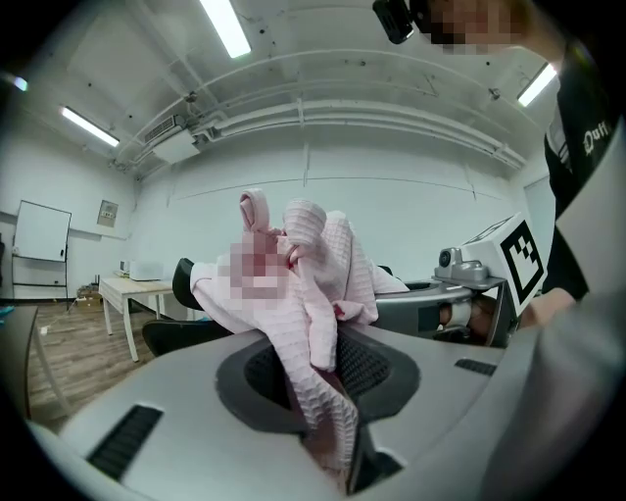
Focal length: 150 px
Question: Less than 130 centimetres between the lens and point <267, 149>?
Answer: nope

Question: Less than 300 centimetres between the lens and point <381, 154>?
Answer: yep

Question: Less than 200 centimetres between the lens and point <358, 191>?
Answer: yep

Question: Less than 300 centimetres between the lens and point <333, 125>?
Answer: yep

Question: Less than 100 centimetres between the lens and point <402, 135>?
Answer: nope

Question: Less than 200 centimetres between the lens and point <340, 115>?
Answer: yep

